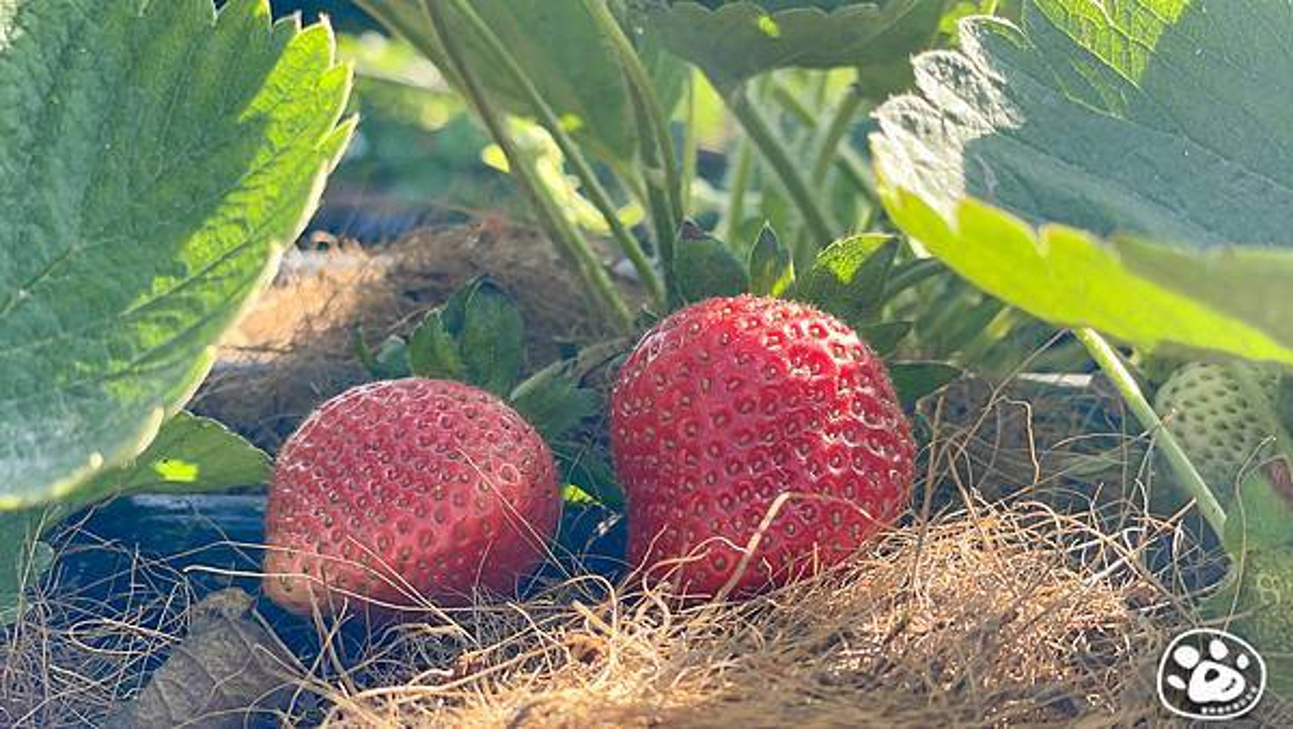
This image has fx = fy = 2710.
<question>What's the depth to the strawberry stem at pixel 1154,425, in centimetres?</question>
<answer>around 35.5 centimetres</answer>
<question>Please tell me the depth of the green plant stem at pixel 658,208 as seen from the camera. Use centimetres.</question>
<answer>around 41.0 centimetres</answer>
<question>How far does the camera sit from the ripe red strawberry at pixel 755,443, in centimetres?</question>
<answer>around 34.9 centimetres</answer>
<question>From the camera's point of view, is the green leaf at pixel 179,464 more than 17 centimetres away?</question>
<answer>yes</answer>
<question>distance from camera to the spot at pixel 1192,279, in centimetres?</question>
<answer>around 27.9 centimetres</answer>
